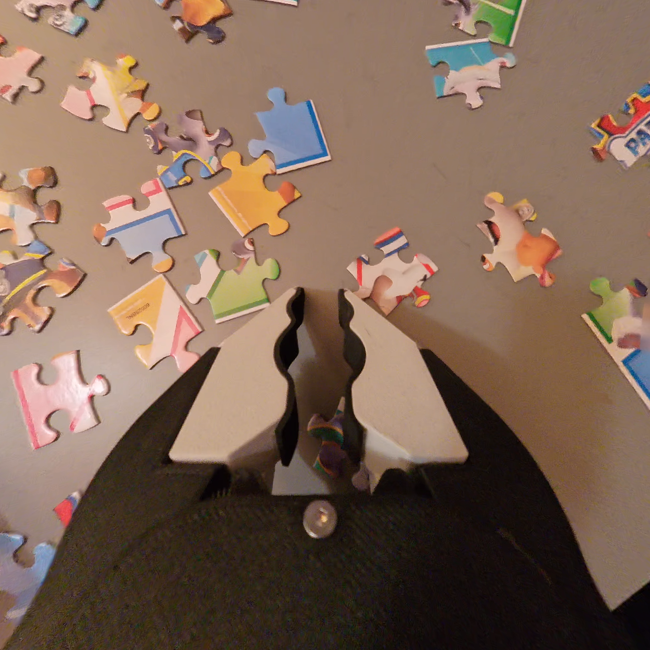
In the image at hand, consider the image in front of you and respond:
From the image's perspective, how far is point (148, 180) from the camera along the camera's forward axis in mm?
157

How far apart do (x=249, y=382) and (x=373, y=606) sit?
0.056 metres

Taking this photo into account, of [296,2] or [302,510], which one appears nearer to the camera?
[302,510]

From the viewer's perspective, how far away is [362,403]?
3.02 inches

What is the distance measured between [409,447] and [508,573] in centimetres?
2.6

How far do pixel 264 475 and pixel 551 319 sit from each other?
6.54 inches

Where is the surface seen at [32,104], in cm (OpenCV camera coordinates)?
(-16.4, -12.3, 16.0)

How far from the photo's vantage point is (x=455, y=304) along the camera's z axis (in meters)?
0.155

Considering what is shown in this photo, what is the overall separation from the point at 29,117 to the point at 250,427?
0.726 ft

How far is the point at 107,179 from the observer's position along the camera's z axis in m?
0.157

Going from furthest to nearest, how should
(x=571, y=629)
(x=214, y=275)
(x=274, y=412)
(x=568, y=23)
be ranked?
1. (x=568, y=23)
2. (x=214, y=275)
3. (x=274, y=412)
4. (x=571, y=629)

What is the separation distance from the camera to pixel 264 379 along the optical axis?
0.084 metres

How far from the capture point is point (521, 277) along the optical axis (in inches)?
6.19

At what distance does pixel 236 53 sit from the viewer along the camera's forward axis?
16.6 centimetres

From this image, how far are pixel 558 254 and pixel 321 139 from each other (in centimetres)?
14.7

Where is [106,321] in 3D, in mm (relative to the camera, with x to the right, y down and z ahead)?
(-115, -2, 150)

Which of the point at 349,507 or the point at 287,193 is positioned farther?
the point at 287,193

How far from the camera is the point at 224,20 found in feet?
0.552

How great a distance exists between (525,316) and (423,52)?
0.165 metres

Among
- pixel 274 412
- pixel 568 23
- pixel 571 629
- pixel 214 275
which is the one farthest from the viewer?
pixel 568 23

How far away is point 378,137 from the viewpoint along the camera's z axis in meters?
0.164

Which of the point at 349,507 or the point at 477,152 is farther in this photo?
the point at 477,152

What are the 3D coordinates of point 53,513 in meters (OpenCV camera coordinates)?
(-0.133, 0.092, 0.140)
